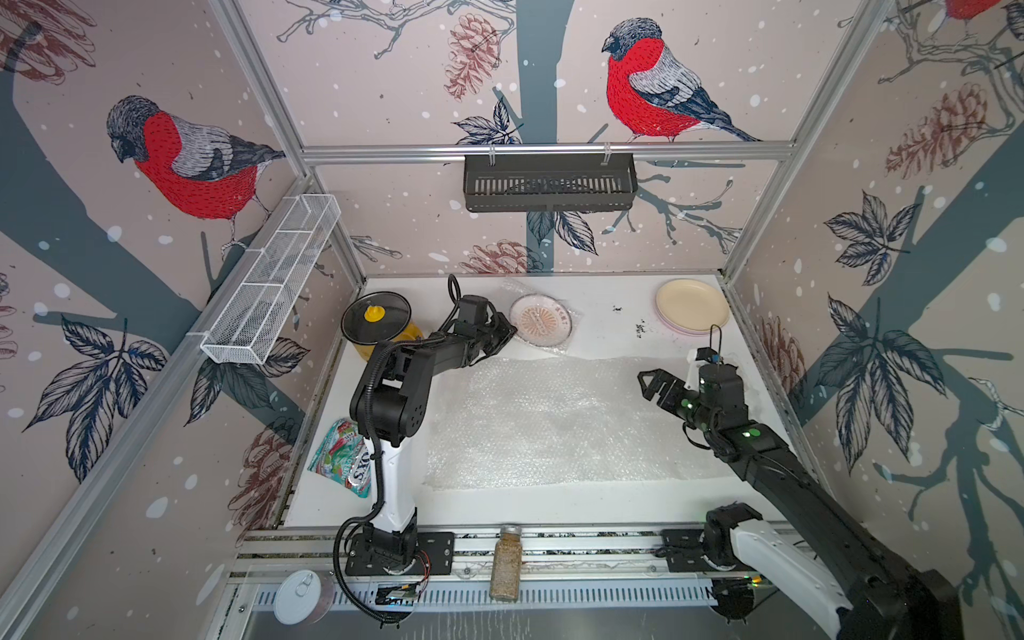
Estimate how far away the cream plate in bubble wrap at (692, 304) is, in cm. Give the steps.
True span ≈ 20.6 cm
Endpoints: (657, 304), (727, 304)
Apparent span = 727 − 657 = 70 px
Focal length ≈ 390 px
Depth = focal length × true span / apparent span = 390 × 20.6 / 70 = 114.8 cm
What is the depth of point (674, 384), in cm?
73.4
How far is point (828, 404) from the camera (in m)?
0.856
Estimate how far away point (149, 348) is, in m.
0.592
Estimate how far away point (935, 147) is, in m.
0.601
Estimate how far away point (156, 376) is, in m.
0.591
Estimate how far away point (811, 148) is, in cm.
92.0
